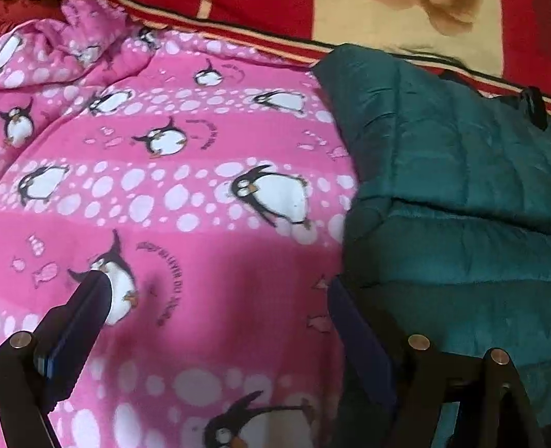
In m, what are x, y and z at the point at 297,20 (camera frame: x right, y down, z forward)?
(0.037, -0.243, 0.329)

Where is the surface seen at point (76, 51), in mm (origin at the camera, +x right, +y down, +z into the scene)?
(-217, -193, 264)

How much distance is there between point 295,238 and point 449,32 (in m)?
0.350

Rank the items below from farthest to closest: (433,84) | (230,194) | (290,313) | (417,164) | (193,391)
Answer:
(433,84) > (230,194) > (417,164) > (290,313) > (193,391)

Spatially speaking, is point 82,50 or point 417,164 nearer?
point 417,164

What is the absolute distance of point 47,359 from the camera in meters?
0.059

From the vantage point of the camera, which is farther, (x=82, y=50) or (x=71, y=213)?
(x=82, y=50)

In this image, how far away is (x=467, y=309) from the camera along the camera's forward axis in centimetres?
13.2

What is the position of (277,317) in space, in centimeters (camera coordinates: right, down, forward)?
(0.2, 4.5, 14.9)

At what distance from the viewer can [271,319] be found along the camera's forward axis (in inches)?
5.83

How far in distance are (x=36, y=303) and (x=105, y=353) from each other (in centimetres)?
5.8

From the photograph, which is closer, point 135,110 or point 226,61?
point 135,110

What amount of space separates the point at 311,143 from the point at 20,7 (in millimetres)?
363

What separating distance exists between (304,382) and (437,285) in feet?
0.253

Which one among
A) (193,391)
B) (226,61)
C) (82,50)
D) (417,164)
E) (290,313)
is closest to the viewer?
(193,391)

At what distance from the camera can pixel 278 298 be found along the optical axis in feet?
0.511

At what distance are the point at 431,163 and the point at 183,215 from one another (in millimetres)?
156

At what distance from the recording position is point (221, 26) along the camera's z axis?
33.2cm

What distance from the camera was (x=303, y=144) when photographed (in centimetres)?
24.8

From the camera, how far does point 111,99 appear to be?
299mm

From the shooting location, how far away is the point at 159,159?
9.05 inches

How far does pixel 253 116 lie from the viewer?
0.269m
